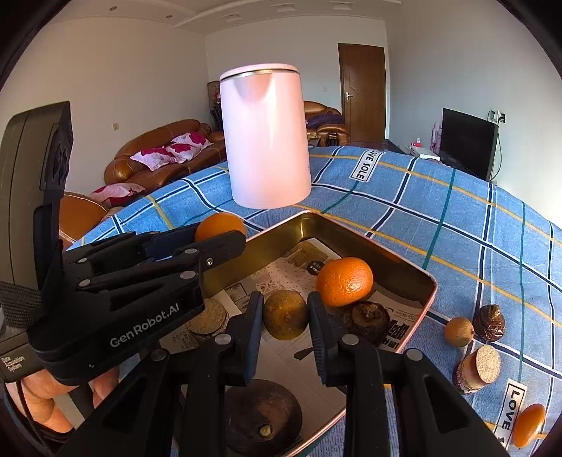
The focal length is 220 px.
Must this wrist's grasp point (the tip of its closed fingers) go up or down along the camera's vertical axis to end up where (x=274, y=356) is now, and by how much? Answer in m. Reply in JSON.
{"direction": "down", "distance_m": 0.050}

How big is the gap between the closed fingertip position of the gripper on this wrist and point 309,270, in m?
0.088

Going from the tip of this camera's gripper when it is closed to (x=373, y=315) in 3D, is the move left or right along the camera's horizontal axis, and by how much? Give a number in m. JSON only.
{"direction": "right", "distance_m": 0.063}

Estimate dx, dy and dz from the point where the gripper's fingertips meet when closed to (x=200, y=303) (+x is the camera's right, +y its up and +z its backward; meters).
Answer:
(-0.037, 0.010, 0.042)

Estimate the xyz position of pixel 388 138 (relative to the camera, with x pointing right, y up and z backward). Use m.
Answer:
(2.082, 2.052, -3.567)

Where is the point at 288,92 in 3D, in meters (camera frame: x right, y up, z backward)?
(0.007, 0.199, -0.238)

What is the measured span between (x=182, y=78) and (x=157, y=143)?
1.681 metres

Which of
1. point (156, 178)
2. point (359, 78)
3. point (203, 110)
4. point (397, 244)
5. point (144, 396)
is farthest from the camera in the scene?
point (203, 110)

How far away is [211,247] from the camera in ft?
0.404

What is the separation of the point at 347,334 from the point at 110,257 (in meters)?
0.145

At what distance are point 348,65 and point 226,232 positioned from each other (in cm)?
439.2

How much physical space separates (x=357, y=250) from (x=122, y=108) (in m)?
3.156

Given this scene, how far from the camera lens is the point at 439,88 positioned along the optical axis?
56.10 inches

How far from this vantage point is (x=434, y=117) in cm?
172.6

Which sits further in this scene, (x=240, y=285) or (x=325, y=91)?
(x=325, y=91)

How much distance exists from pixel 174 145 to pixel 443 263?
2715 millimetres

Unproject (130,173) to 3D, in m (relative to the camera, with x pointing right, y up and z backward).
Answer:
(-1.577, 0.707, -1.730)

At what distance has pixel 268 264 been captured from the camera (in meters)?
0.225

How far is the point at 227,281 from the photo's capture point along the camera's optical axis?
0.199 m

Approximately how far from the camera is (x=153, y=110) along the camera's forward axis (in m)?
2.292

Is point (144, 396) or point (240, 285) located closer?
point (144, 396)

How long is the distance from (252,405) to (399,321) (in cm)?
12.9

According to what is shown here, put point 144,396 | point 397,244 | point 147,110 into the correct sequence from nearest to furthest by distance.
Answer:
point 144,396
point 397,244
point 147,110

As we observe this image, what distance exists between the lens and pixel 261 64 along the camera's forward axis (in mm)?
206

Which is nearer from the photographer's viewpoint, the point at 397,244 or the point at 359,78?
the point at 397,244

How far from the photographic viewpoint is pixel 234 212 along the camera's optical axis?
322mm

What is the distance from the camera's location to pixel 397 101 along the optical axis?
273.1 centimetres
